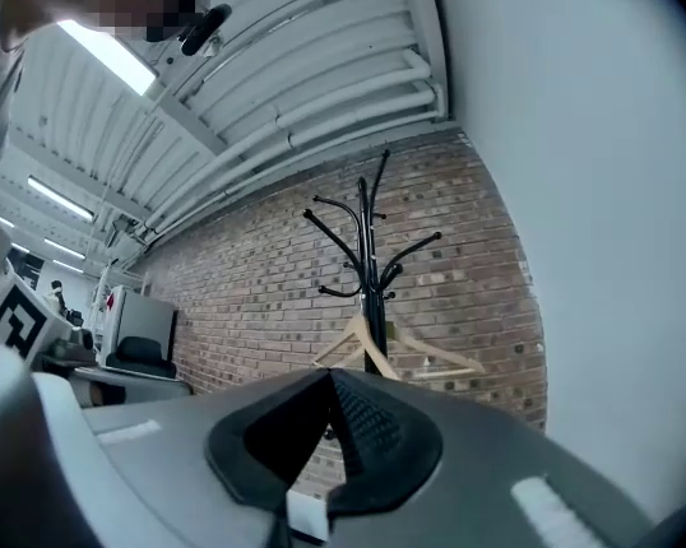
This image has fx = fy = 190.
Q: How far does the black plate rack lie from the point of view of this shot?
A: I don't see any black plate rack in this image.
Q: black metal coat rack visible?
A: yes
